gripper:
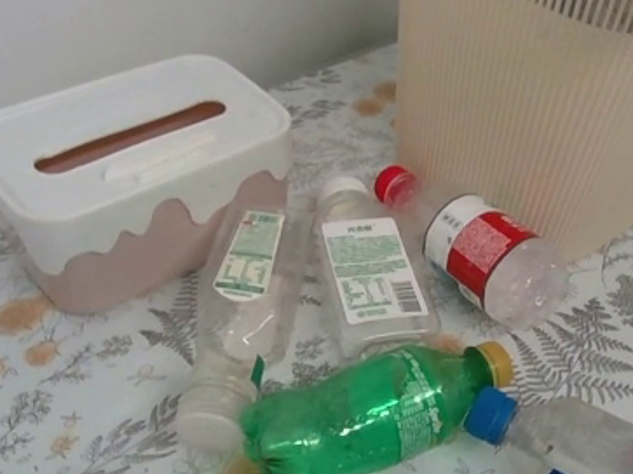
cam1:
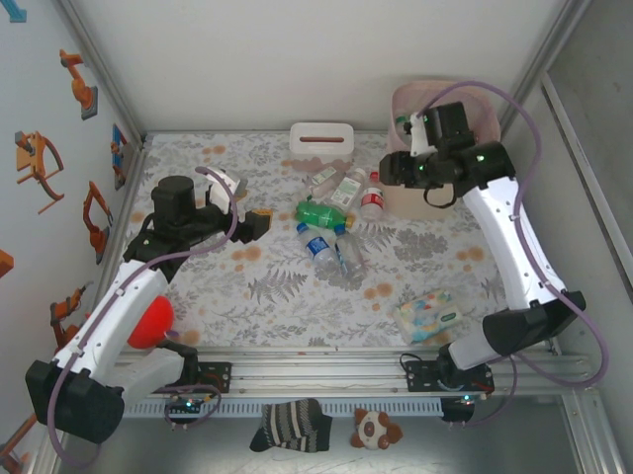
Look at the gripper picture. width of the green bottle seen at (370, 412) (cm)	6
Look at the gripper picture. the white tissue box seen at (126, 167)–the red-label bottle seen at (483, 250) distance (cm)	23
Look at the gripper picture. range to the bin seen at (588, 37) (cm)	40
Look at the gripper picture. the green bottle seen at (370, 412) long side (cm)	16
